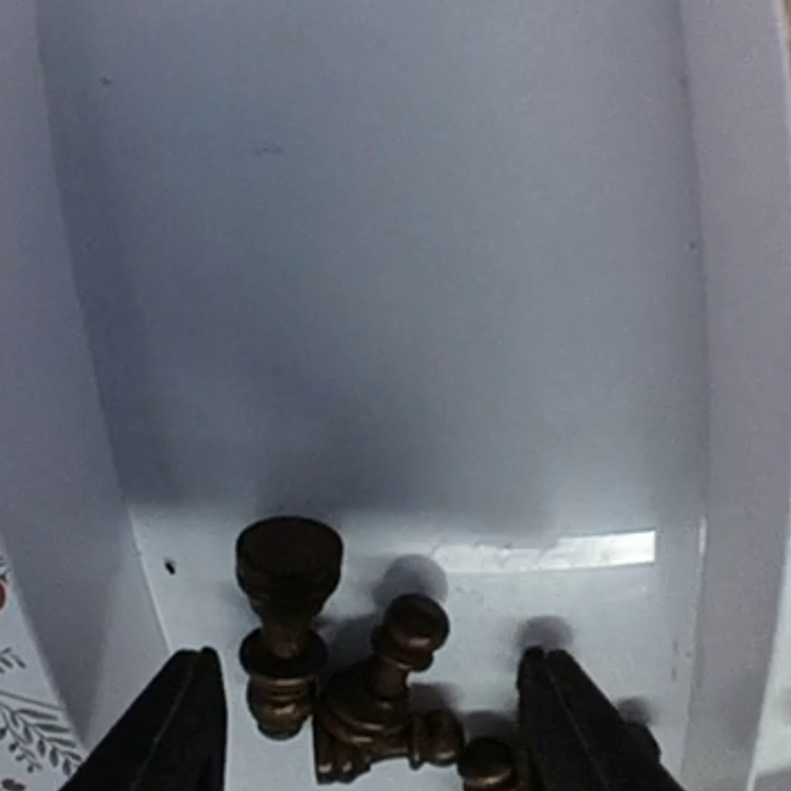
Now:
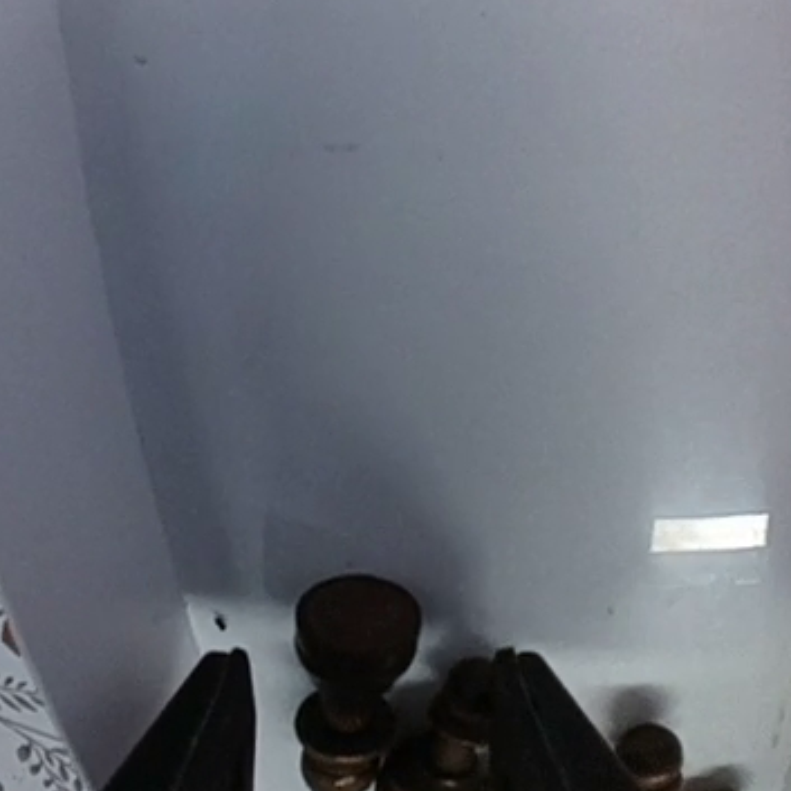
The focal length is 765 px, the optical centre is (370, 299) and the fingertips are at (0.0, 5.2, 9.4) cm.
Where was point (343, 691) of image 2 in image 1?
[281, 616]
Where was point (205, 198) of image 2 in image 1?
[158, 195]
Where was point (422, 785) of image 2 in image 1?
[359, 705]
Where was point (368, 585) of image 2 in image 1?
[298, 524]
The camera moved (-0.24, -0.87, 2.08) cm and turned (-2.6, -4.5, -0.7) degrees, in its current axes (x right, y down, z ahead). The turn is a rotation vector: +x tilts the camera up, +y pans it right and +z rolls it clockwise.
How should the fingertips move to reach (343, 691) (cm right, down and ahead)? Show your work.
In image 1: (281, 616)
Lens distortion: too large to triangulate
Estimated depth ≈ 9.6 cm
Right of the camera ≈ -0.4 cm
Down from the camera ≈ 5.4 cm
From the fingertips = (right, down, depth) − fingertips = (-0.4, 5.4, 9.6) − (0.0, 5.2, 9.4) = (-0.4, 0.2, 0.2) cm
Between the fingers? yes
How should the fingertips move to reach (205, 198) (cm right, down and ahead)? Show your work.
In image 1: (158, 195)
Lens distortion: small
Corrected for the turn = (158, 195) rotated by (2.6, 4.5, 0.7) degrees = (222, 159)
Parallax in y = 159 − 198 = -39 px
Pixels from centre = 159 − 299 = -140 px
Depth = (focal length × move down − pixels from centre × move ahead) / parallax = (765 × (-0.87) − (-140) × 2.08) / (-39) = (-665.55 − (-291.2)) / (-39) = -374.35 / (-39) = 9.6 cm
Right of the camera = (x − centre x) × depth / focal length = (205 − 370) × 9.6 / 765 = -2.1 cm
Down from the camera = (y − centre y) × depth / focal length = (198 − 299) × 9.6 / 765 = -1.3 cm
From the fingertips = (right, down, depth) − fingertips = (-2.1, -1.3, 9.6) − (0.0, 5.2, 9.4) = (-2.1, -6.5, 0.2) cm
Between the fingers? no
